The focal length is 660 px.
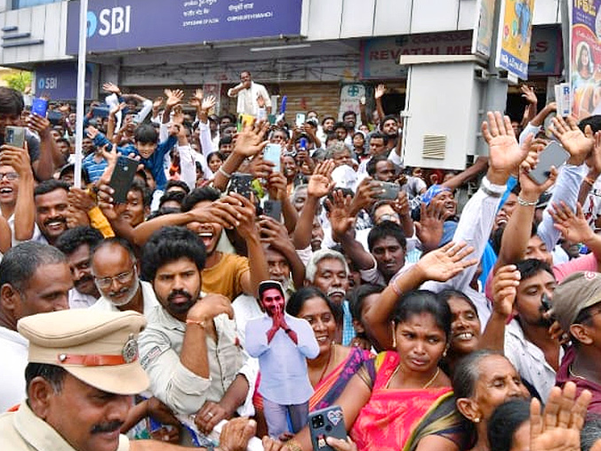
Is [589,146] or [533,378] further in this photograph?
[589,146]

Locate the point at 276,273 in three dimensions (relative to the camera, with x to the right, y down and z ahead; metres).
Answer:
(-0.13, 0.25, 3.36)

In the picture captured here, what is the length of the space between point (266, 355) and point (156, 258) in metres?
0.77

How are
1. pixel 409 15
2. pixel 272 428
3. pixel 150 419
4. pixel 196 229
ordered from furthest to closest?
pixel 409 15 → pixel 196 229 → pixel 150 419 → pixel 272 428

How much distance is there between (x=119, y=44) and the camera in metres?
20.5

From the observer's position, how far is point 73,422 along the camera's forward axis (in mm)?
1536

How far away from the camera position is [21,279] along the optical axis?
2.25m

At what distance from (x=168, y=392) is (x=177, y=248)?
1.97 feet

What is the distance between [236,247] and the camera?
11.9 ft

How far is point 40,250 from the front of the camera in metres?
2.32

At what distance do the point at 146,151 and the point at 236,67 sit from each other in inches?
507

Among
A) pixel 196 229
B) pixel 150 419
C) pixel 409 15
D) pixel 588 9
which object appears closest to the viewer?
pixel 150 419

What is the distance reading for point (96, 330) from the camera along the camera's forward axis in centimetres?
154

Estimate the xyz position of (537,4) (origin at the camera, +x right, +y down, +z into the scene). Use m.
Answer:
(4.24, -3.96, 12.38)

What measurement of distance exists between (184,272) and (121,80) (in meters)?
20.9

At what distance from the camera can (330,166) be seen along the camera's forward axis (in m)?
3.93

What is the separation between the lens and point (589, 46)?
6711 millimetres

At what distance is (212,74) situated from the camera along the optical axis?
19.0m

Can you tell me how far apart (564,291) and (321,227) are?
2.56m

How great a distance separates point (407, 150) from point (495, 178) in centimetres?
428

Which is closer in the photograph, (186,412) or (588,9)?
(186,412)

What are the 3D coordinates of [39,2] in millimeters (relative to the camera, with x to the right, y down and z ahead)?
(-9444, -8043, 24026)

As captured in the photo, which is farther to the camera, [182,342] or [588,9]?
[588,9]
